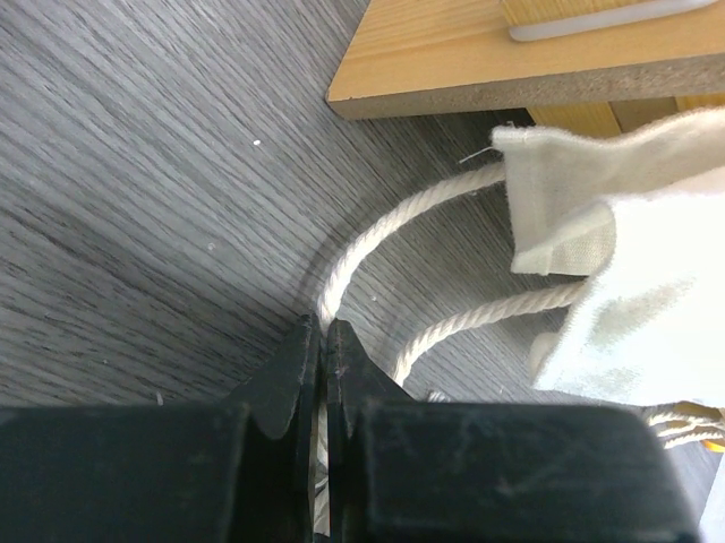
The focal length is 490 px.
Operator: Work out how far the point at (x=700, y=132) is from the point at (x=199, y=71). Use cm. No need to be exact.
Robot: Approximately 11 cm.
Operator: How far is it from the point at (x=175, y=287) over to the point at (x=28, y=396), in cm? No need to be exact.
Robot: Somewhere around 4 cm.
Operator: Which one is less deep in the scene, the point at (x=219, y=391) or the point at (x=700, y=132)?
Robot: It's the point at (x=700, y=132).
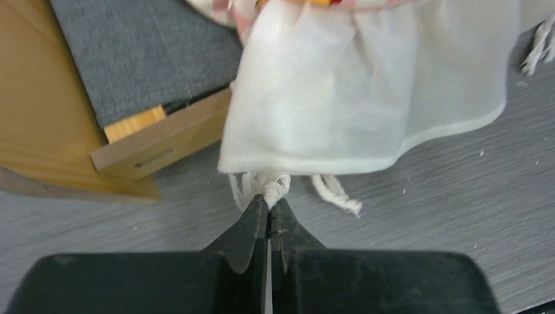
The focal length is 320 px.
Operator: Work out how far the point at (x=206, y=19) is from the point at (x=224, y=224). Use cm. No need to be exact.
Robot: Approximately 14 cm.
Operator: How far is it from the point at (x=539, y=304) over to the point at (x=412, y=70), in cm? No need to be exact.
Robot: Somewhere around 23 cm.
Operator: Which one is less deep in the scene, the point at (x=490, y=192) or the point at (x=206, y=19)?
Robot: It's the point at (x=206, y=19).
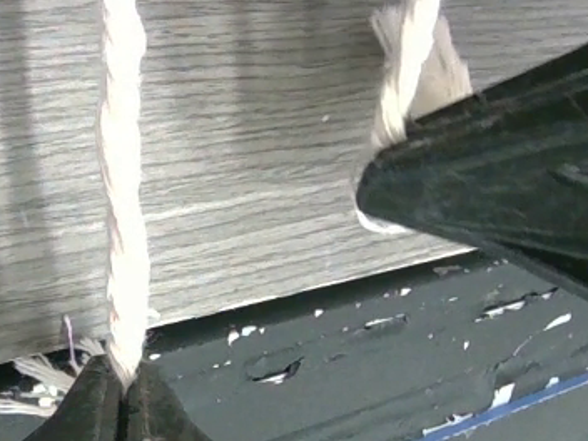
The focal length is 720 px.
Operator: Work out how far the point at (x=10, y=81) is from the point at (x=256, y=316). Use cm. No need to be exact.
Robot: Approximately 9 cm.
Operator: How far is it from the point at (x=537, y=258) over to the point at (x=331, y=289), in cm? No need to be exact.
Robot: Somewhere around 7 cm.
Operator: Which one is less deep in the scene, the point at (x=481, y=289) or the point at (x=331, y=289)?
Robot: It's the point at (x=331, y=289).
